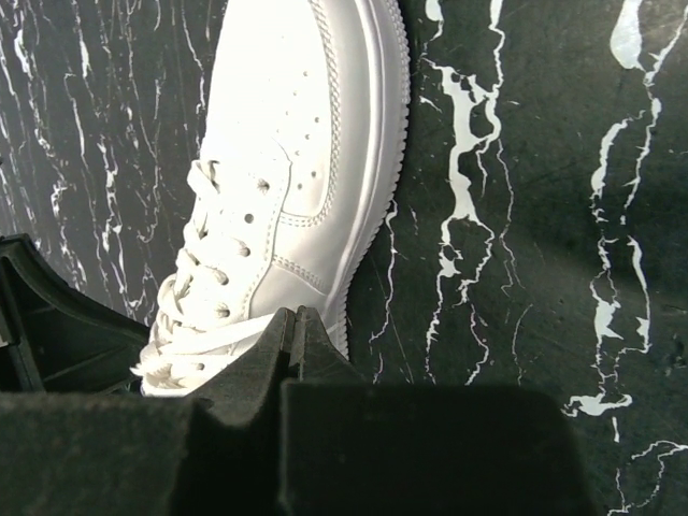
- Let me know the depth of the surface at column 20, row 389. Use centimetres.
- It's roughly 24.1 centimetres from the lens.
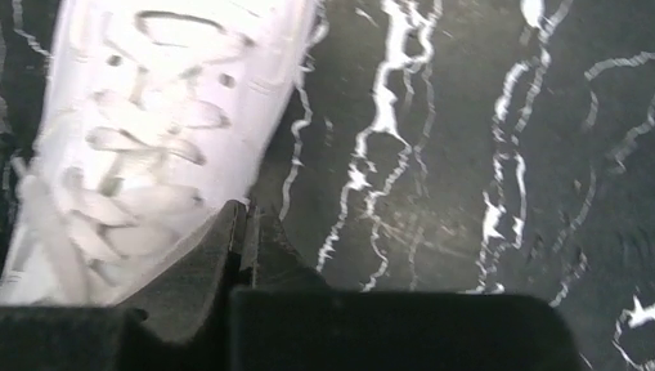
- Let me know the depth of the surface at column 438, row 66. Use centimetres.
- It's roughly 24.7 centimetres from the lens.
